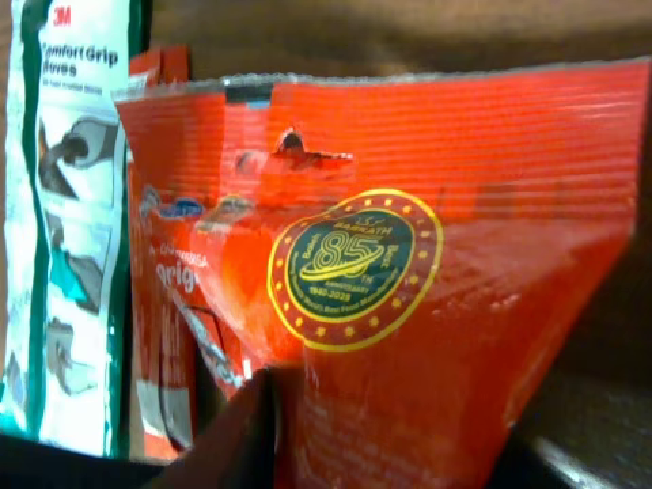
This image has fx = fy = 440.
The depth of pixel [397, 370] is 69 mm.
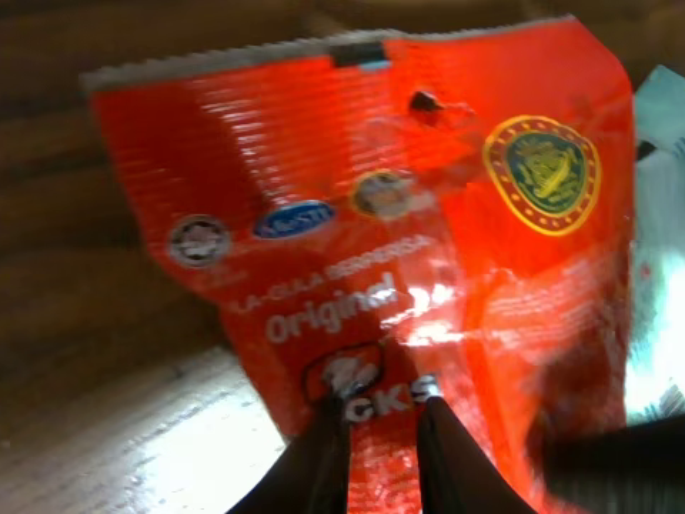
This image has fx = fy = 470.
The depth of pixel [163, 429] is 109 mm.
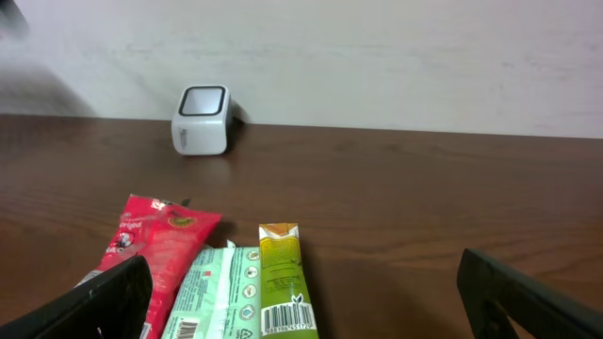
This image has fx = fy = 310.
The depth of pixel [334, 324] is 258 mm.
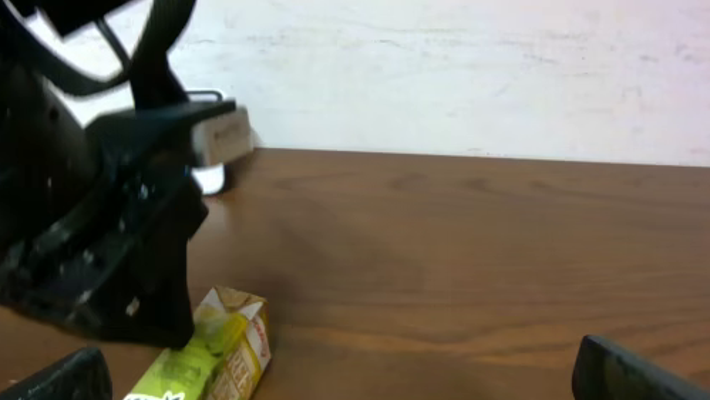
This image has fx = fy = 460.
The depth of pixel [565, 63] is 546 mm.
